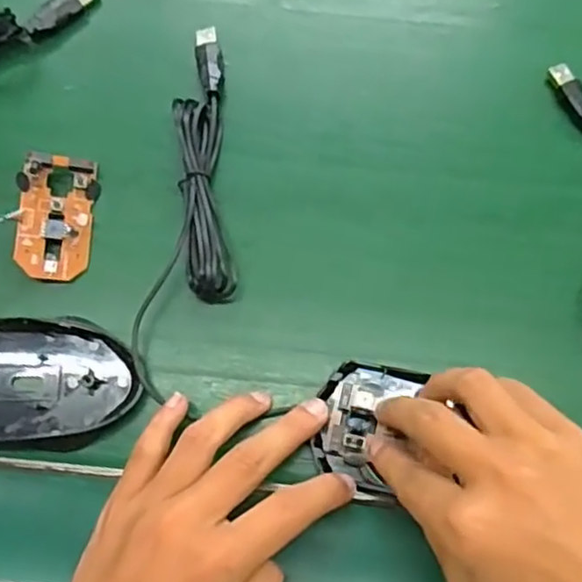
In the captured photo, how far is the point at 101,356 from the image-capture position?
0.340 metres

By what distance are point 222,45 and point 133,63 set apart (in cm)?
5.3

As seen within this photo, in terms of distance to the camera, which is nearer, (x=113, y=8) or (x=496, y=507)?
(x=496, y=507)

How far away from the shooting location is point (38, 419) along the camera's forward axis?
332mm

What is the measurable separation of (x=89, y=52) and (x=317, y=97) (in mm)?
133

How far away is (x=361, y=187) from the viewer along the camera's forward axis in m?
0.380

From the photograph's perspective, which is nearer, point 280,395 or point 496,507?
point 496,507

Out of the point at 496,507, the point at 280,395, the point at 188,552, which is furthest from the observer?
the point at 280,395

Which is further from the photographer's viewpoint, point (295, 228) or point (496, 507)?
point (295, 228)

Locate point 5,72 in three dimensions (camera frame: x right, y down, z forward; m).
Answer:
(-0.161, -0.123, 0.395)

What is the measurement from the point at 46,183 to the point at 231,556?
0.221m

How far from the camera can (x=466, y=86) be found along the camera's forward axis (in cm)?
38.6

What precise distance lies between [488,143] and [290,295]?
0.471 feet

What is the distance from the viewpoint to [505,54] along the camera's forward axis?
387mm

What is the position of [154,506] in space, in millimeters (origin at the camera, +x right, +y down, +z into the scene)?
(-58, 93, 279)

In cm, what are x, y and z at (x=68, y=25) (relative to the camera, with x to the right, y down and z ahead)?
(-12.6, -15.1, 39.8)

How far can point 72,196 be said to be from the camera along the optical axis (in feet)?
1.187

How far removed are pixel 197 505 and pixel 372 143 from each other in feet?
0.731

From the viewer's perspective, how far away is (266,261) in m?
0.372

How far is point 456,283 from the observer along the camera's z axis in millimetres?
372

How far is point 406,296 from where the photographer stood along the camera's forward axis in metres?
0.378

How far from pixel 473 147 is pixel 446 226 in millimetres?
48

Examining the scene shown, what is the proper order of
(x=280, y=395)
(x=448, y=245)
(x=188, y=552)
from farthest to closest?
1. (x=448, y=245)
2. (x=280, y=395)
3. (x=188, y=552)
